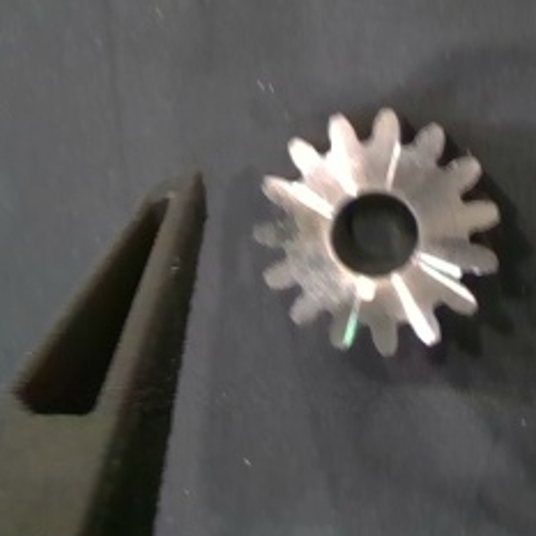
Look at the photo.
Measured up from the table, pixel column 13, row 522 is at 9.3 centimetres.
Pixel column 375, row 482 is 0.0 centimetres above the table.
